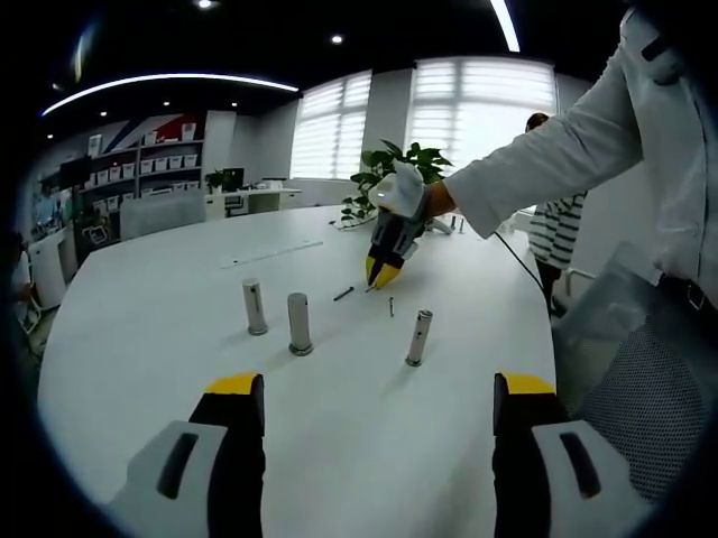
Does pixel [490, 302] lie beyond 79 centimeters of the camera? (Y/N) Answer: N
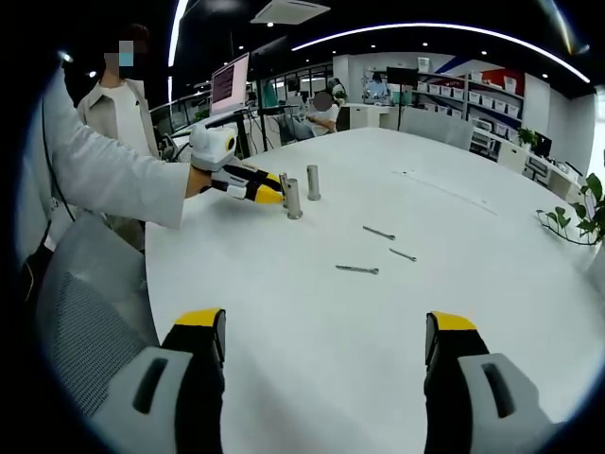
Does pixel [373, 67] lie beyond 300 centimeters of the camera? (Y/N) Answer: Y
